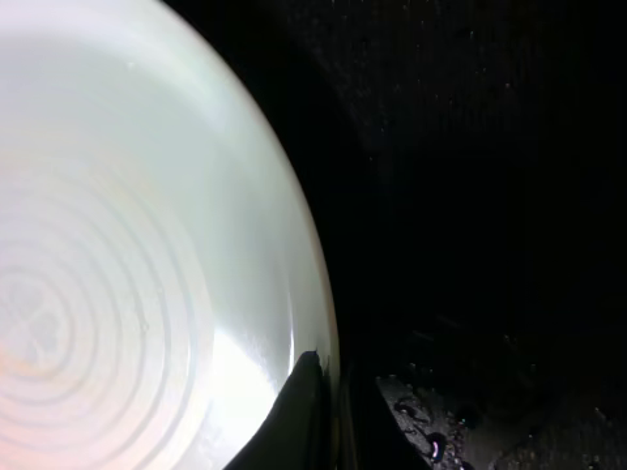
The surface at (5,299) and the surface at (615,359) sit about 15.7 cm from each other.
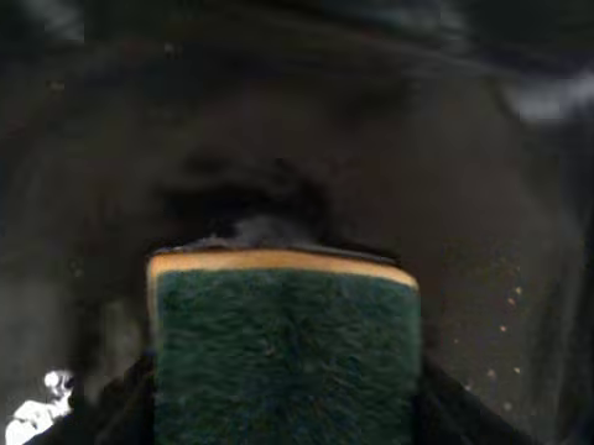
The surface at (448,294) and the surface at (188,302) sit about 6.7 cm from each other.
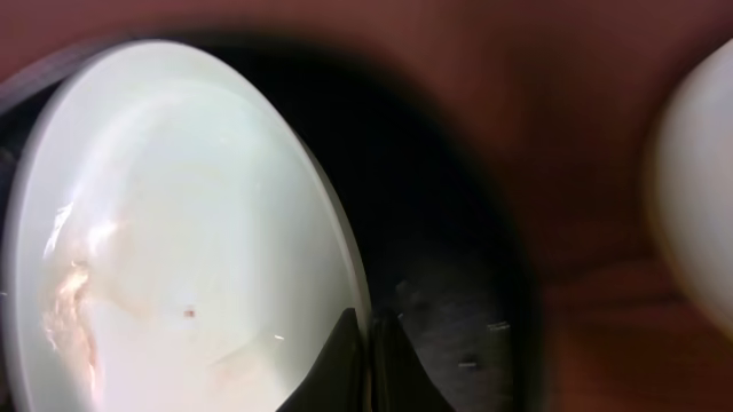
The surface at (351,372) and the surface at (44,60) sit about 29.6 cm from each other.
